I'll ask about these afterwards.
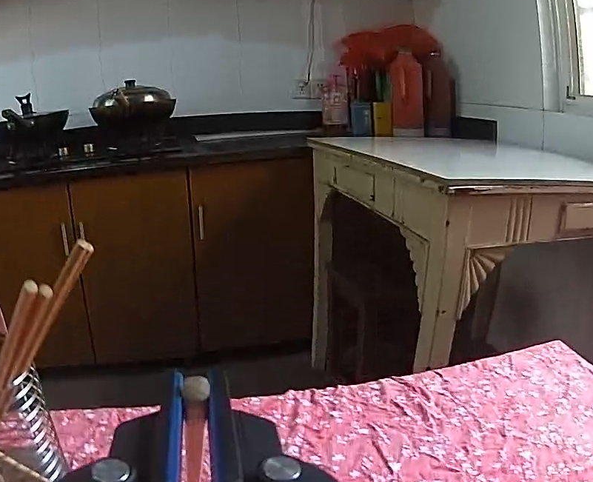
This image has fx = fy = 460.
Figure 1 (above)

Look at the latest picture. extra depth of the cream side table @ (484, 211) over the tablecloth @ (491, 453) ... 35 centimetres
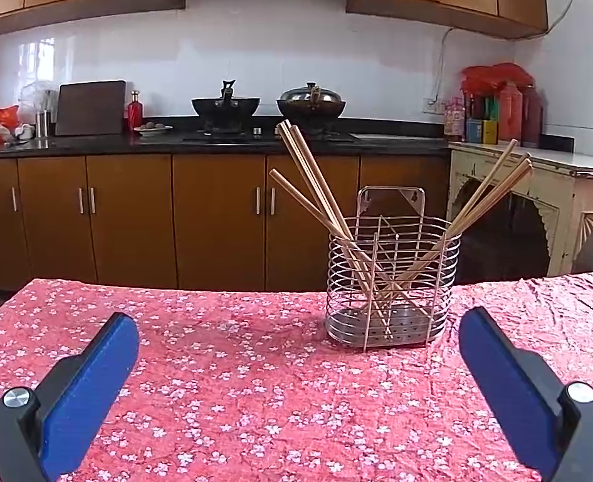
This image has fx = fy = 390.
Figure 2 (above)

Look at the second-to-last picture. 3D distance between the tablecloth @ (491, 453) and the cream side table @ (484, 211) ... 45 centimetres
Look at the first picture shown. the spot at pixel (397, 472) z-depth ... 36 centimetres
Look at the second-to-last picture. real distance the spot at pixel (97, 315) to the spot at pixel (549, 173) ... 137 centimetres
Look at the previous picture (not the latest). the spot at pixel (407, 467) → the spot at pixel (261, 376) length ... 121 centimetres
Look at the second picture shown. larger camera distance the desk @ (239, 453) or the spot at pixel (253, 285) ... the spot at pixel (253, 285)
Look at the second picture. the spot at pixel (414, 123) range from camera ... 204 centimetres
